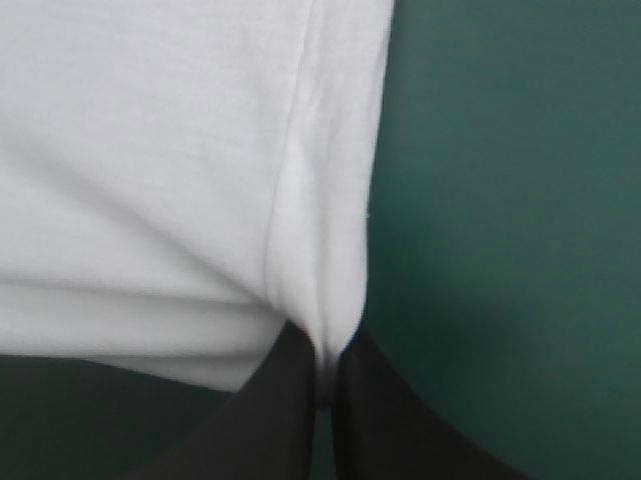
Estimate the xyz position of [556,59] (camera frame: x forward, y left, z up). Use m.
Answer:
(0.167, -0.079, 0.053)

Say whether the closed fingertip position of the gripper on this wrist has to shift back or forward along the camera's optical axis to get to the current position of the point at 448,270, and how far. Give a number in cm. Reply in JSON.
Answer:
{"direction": "forward", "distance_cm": 4.8}

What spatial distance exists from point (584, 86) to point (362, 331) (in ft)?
0.40

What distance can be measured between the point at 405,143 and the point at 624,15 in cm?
8.3

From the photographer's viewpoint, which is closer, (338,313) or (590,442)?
(338,313)

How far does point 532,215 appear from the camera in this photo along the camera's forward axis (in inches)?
6.60

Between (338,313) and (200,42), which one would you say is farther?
(200,42)

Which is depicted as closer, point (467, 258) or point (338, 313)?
point (338, 313)

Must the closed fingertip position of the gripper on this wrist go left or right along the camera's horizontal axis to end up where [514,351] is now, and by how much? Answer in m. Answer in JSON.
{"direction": "right", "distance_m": 0.064}

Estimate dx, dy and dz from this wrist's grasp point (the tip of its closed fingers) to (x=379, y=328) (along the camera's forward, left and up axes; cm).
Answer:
(5.1, -2.0, -0.7)

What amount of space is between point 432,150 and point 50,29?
0.463 feet

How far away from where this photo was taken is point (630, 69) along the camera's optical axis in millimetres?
165

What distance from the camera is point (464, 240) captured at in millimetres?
170

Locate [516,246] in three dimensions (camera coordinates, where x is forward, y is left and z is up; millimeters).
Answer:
(168, -67, -10)

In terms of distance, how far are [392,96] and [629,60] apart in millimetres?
78

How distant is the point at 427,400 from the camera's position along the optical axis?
171 mm

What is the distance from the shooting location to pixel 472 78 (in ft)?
0.56

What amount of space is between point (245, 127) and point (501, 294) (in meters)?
0.10

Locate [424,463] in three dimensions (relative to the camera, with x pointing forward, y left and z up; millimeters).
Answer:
(62, -13, -31)

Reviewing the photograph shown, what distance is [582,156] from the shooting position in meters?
0.17

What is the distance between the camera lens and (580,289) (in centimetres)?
16.6

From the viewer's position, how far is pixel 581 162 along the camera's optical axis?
0.17 meters

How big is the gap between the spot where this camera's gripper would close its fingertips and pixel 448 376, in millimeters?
68

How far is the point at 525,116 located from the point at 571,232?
4.2 centimetres

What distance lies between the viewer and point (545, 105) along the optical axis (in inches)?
6.60
